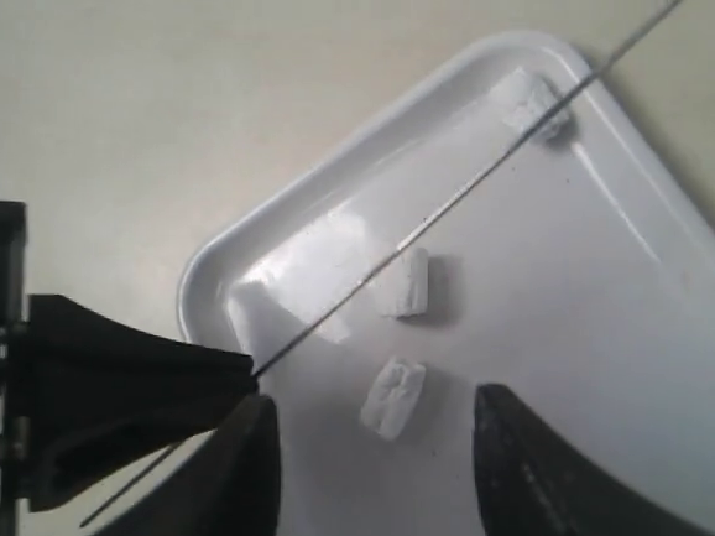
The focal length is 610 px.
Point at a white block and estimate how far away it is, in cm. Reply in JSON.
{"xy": [393, 393], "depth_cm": 23.8}
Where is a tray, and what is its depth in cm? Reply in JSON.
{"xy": [584, 291], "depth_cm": 21.6}
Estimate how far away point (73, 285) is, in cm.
32.6
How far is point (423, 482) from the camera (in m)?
0.228
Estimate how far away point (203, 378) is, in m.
0.183
